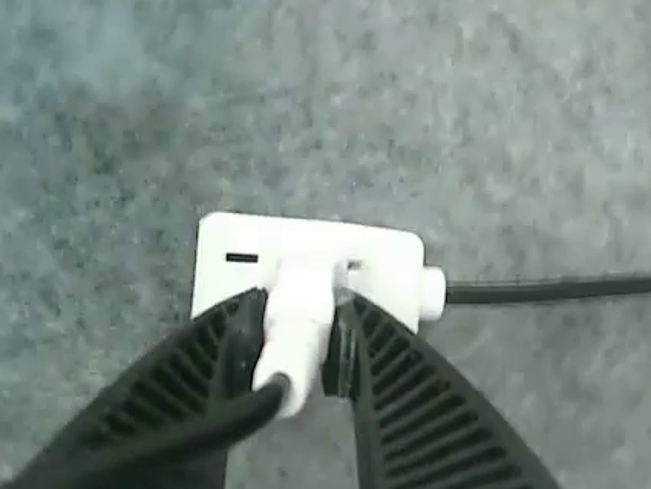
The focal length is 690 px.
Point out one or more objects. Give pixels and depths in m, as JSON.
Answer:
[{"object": "white socket", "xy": [362, 252], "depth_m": 0.147}]

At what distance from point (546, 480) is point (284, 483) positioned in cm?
9.2

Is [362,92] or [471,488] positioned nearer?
[471,488]

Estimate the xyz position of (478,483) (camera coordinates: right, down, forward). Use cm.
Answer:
(1.9, 3.0, 8.9)

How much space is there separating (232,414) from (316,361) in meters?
0.027

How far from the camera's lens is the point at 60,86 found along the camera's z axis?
158 millimetres

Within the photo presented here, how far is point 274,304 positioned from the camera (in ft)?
0.413

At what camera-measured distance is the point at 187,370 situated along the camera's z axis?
106 mm

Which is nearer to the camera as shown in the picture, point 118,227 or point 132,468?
point 132,468

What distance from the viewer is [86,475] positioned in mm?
79

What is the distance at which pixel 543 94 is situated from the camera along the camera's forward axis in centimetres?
17.8

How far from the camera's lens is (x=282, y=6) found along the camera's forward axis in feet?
0.544

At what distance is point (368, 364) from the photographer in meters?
0.114

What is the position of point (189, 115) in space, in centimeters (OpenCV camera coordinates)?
(-3.2, -3.0, 16.3)

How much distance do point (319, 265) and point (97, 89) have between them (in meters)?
0.068

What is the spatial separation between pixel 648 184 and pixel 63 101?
0.492 ft

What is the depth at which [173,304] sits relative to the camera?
0.163m
